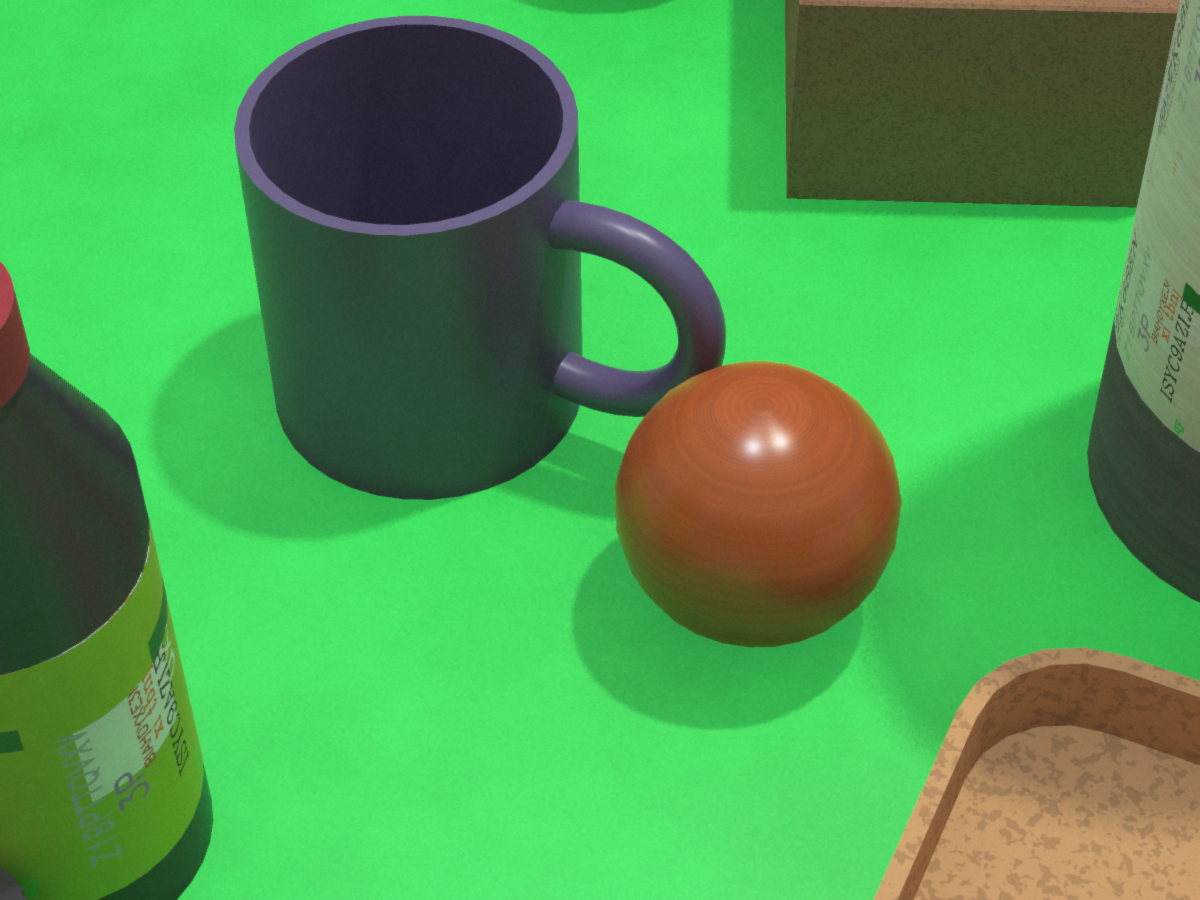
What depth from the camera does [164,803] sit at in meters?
0.42

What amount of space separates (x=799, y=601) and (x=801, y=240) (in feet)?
0.46

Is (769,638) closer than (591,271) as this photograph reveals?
Yes

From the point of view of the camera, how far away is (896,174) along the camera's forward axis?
56.8cm

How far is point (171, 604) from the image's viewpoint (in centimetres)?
49.2

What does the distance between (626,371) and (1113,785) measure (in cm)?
13.2

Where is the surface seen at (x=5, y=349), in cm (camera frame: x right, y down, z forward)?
(-8.8, -1.5, 35.1)

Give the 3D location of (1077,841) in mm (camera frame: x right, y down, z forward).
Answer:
(90, 74, 447)

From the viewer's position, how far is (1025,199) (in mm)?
572

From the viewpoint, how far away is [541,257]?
0.48 meters

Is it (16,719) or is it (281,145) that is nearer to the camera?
(16,719)

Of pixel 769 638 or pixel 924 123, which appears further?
pixel 924 123

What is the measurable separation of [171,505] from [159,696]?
0.11 metres

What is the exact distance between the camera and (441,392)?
19.18 inches

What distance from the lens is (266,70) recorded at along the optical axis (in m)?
0.49

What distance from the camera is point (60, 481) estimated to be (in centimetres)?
36.7

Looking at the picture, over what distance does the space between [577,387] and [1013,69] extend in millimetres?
130

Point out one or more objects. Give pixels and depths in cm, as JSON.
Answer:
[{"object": "mug", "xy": [448, 303], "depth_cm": 46.9}]
